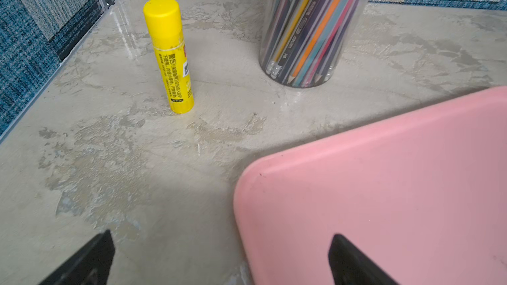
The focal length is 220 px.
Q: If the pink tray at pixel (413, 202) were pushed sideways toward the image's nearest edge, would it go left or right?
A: right
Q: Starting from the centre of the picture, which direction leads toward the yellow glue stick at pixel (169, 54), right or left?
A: left
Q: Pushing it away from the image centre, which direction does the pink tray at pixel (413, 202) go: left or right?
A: right
